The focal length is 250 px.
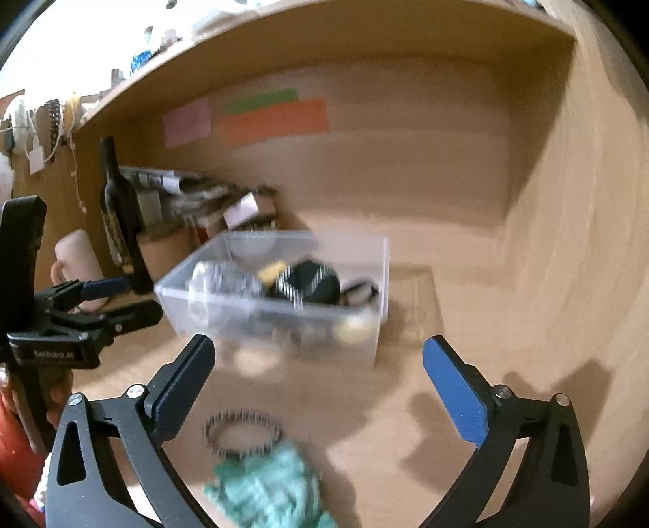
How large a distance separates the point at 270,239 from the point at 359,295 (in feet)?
0.576

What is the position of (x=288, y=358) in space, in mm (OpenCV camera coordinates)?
(-32, 94, 249)

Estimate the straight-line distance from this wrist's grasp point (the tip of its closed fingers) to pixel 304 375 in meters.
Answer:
0.121

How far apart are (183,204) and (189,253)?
87 mm

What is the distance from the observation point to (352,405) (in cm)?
19.4

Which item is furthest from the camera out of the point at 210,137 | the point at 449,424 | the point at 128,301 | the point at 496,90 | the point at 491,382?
the point at 210,137

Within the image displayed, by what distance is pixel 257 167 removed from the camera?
435mm

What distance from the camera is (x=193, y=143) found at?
435mm

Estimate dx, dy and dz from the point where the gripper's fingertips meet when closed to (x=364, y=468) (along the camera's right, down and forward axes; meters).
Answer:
(0.033, 0.113, 0.012)

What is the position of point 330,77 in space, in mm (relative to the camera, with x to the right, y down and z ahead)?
(18, -309, 318)

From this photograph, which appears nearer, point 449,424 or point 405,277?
point 449,424

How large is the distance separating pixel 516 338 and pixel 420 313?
131 mm

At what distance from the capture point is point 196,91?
13.35 inches

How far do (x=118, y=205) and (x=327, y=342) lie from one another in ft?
1.254

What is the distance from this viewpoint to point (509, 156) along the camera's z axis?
293 millimetres

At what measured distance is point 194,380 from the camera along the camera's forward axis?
8.0 centimetres

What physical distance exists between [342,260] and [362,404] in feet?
0.656

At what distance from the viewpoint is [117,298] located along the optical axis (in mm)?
367

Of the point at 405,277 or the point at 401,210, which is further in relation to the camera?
the point at 401,210

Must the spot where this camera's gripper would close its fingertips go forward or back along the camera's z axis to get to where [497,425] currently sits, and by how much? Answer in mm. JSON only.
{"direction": "back", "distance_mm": 82}

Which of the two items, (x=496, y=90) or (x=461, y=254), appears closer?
(x=496, y=90)

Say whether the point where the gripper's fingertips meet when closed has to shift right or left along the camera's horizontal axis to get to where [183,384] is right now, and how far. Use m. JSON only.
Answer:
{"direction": "left", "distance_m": 0.049}

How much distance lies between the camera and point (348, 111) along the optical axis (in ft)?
1.127

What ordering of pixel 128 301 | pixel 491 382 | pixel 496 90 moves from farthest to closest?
pixel 128 301 > pixel 496 90 > pixel 491 382

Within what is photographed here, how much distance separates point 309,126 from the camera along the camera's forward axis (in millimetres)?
374

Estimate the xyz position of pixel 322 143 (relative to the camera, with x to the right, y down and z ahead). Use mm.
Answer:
(5, -210, 385)

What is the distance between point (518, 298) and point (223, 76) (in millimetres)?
568
